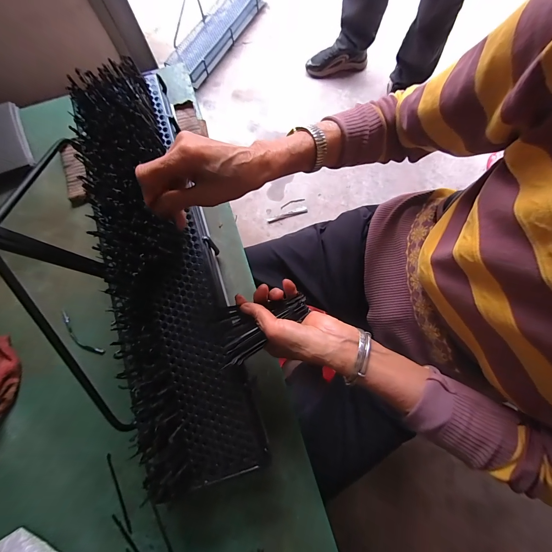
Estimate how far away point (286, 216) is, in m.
1.104
